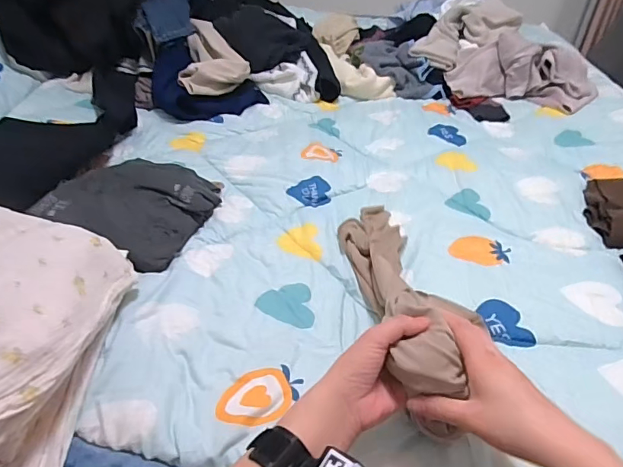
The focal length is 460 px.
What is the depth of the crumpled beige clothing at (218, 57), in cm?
116.2
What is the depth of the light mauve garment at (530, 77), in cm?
119.1
